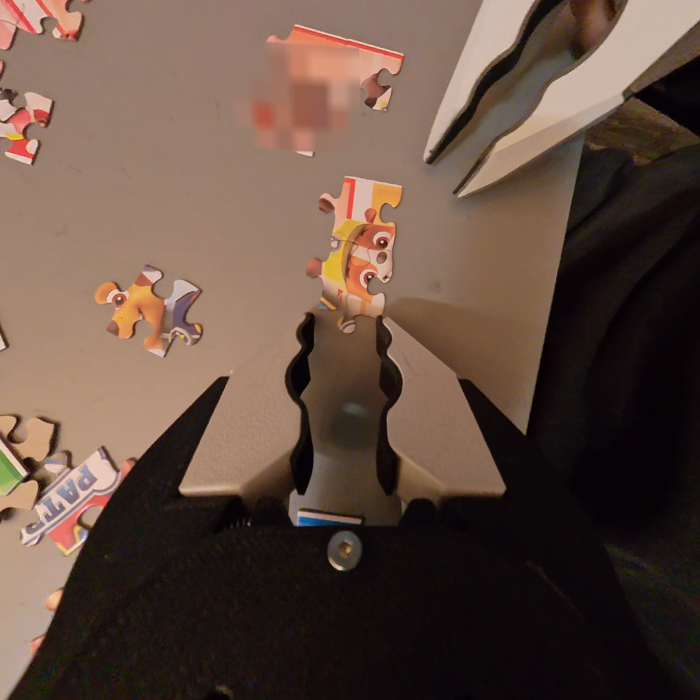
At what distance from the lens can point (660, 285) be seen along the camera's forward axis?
158mm

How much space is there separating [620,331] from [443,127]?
0.144 meters

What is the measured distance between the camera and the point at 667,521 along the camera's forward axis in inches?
4.78

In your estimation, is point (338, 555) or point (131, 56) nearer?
point (338, 555)

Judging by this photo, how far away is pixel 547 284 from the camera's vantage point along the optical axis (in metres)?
0.162

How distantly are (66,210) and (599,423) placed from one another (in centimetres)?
29.9

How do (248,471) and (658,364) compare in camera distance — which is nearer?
(248,471)

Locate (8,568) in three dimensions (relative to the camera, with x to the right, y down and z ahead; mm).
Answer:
(-155, 99, 133)

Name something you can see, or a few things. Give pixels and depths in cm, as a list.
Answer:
- bench [151, 197]: 15.7 cm

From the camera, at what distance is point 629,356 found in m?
0.153

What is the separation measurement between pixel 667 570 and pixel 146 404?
0.781 ft

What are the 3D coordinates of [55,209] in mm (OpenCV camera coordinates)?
(-154, -73, 153)

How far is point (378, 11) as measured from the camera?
17.5 cm

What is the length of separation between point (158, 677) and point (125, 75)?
0.831ft

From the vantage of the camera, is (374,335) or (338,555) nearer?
(338,555)

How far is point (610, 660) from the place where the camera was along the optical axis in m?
0.040

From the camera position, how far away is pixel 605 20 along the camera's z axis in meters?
0.144

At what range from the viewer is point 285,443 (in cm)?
7.3
